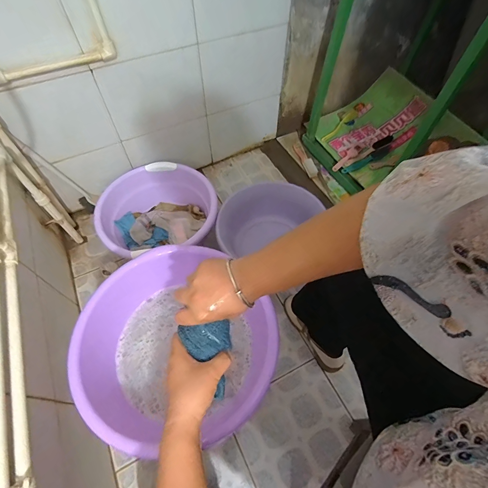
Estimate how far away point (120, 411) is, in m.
0.514
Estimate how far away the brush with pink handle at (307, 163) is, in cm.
127.5
